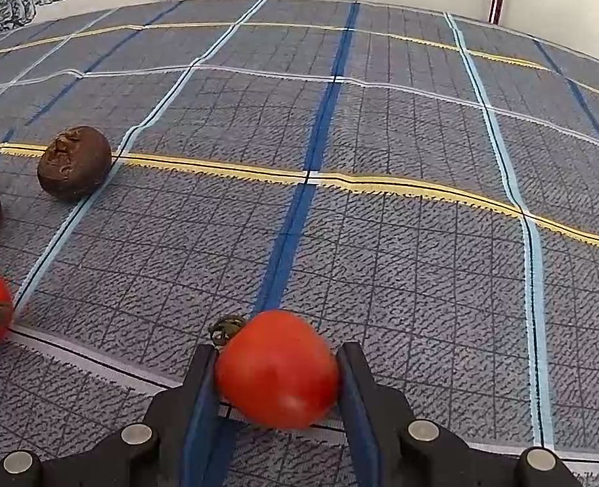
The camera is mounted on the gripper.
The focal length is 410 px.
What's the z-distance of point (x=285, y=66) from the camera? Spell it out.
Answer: twenty-seven centimetres
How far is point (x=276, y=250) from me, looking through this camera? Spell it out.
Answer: sixteen centimetres
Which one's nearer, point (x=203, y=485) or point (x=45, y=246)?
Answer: point (x=203, y=485)
